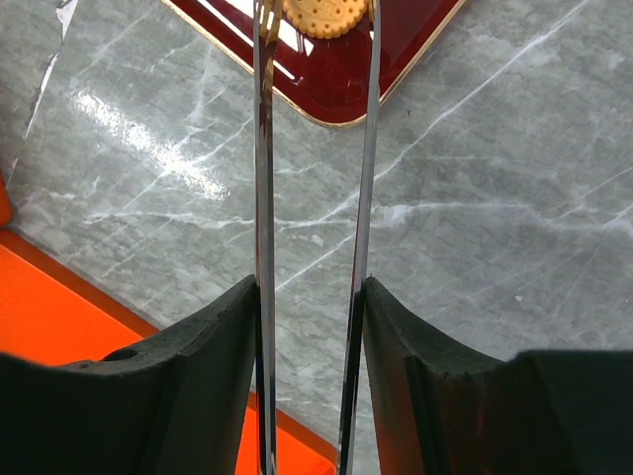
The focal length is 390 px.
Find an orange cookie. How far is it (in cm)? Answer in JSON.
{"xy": [319, 19], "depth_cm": 20.6}
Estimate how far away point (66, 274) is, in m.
0.280
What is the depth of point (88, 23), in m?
0.229
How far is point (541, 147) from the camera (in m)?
0.229
